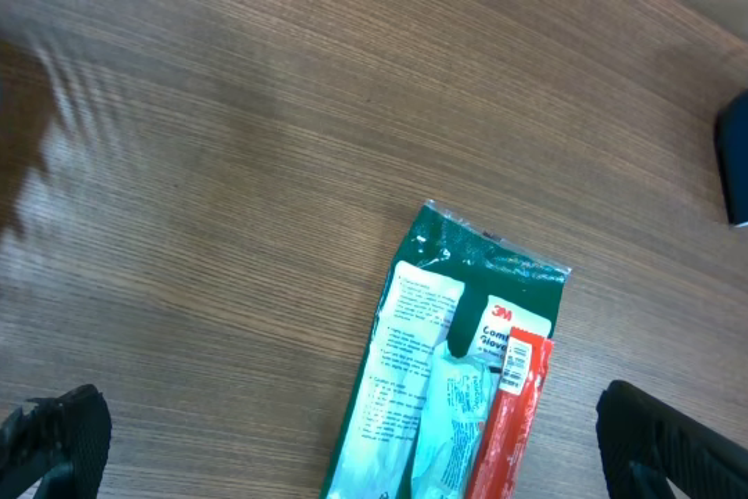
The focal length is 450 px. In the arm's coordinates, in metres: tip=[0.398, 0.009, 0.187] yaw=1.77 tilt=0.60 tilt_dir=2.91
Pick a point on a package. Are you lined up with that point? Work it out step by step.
Package: pixel (460, 383)
Spot straight below the gripper: (277, 327)
Error right in the image ≈ 0.113 m
Error up in the image ≈ -0.035 m
Image right, in the arm's axes = (cos(yaw), sin(yaw)) = (cos(1.77), sin(1.77)) = (-0.198, 0.980)
Image up, in the arm's axes = (-sin(yaw), cos(yaw)) = (-0.980, -0.198)
Move = error right * image right + error up * image up = 0.113 * (-0.198, 0.980) + (-0.035) * (-0.980, -0.198) = (0.012, 0.118) m
New position = tip + move = (0.398, 0.009) + (0.012, 0.118) = (0.410, 0.127) m
Length of the move = sqrt(0.012^2 + 0.118^2) = 0.119 m
Lined up (within 0.02 m)? 0.119 >= 0.02, so no
